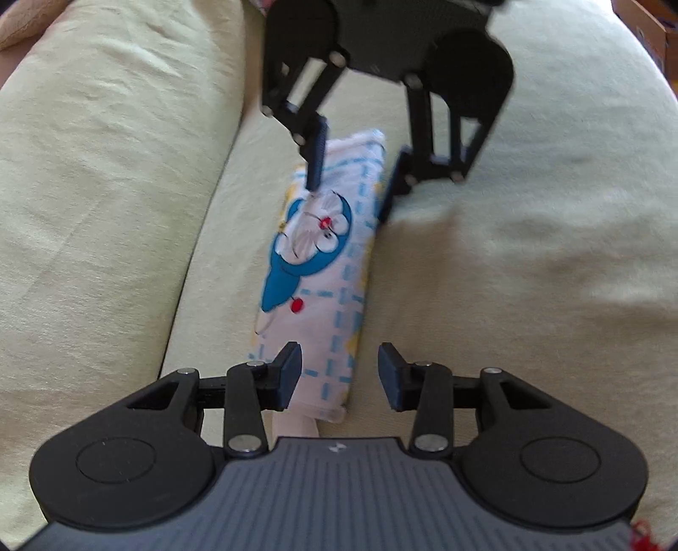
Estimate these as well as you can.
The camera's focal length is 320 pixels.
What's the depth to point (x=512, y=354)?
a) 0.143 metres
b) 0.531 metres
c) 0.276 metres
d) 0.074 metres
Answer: a
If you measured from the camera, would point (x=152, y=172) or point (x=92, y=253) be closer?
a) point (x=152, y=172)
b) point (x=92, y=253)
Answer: b
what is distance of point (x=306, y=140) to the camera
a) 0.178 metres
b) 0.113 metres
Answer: a
